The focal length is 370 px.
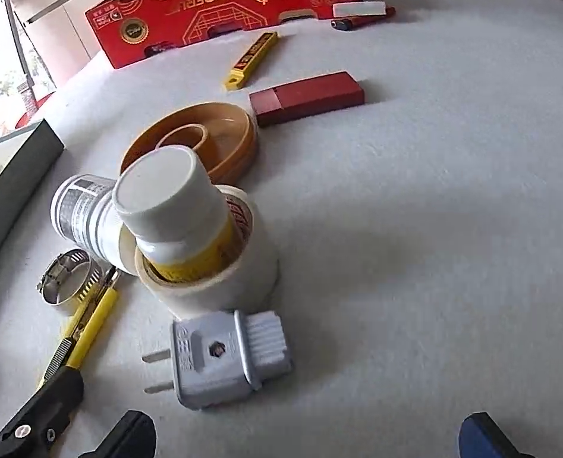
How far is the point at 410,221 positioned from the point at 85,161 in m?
0.238

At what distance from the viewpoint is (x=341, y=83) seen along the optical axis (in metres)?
0.222

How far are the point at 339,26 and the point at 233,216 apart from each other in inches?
10.56

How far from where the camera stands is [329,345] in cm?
12.7

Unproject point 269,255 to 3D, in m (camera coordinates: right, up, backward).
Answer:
(-0.005, -0.010, -0.141)

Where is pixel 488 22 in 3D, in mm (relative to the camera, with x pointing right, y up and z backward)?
(208, 236, -301)

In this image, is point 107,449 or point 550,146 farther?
point 550,146

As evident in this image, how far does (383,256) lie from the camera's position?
14.7 cm

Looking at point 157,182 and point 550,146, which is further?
point 550,146

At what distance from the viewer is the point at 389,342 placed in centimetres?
12.3

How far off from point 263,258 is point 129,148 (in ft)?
0.440

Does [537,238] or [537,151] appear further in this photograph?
[537,151]

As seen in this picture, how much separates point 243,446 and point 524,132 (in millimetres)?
223

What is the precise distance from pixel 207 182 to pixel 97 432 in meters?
0.111

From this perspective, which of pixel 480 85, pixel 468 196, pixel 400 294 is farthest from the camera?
pixel 480 85

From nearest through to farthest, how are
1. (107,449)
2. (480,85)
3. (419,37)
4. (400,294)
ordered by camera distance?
(107,449) → (400,294) → (480,85) → (419,37)

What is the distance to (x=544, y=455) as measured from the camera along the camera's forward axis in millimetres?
83

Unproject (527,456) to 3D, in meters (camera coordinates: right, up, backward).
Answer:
(0.063, -0.055, -0.064)

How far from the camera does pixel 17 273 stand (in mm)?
198

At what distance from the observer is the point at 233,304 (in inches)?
5.12

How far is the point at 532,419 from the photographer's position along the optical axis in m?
0.092

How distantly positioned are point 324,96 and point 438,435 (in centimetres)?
19.0

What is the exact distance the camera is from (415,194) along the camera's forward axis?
16.5cm
